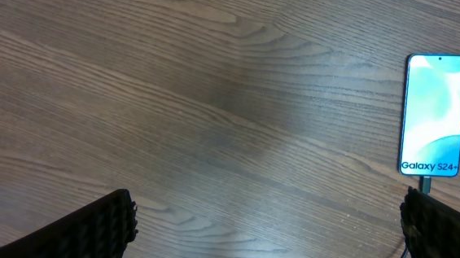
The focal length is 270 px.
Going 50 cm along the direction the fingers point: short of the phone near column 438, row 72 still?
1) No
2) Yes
1
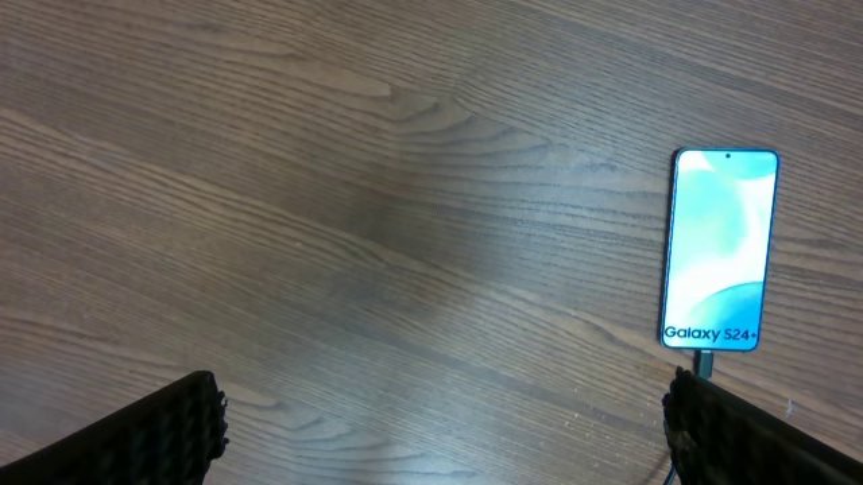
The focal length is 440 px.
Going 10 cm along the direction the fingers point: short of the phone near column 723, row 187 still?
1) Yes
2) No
1
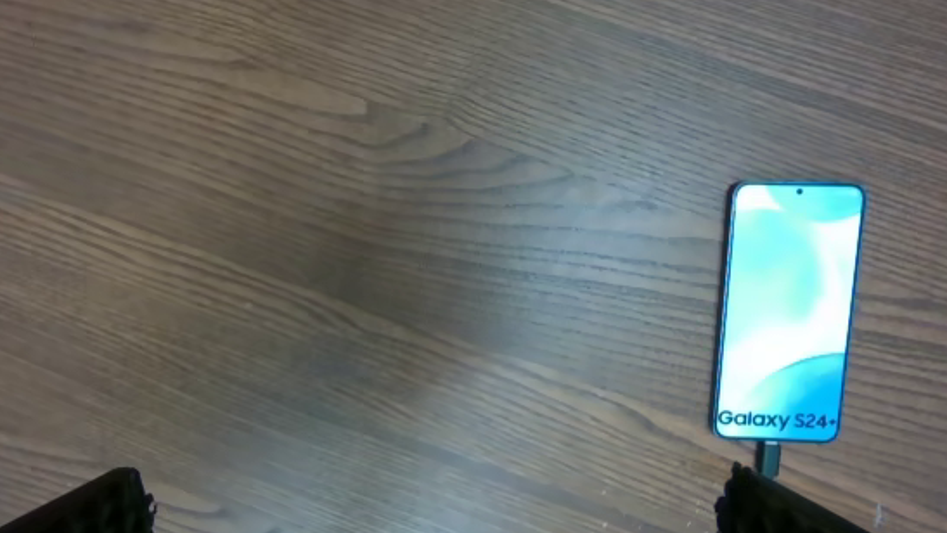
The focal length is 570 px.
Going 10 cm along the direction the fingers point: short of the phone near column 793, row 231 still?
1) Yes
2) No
1
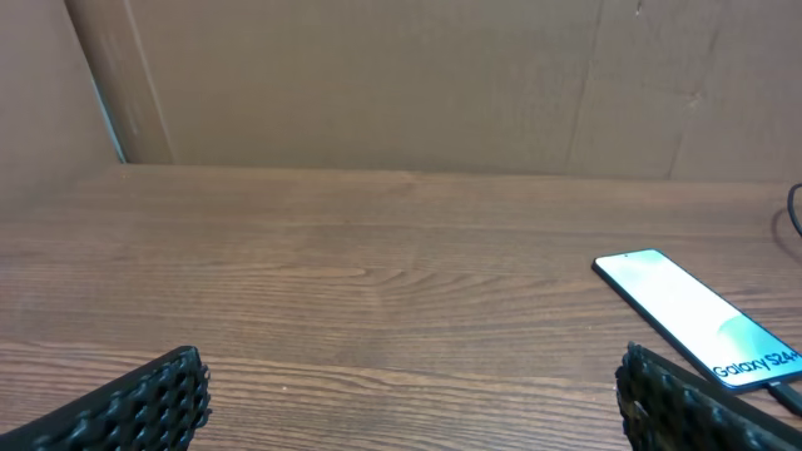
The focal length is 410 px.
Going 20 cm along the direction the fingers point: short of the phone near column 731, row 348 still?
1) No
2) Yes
1
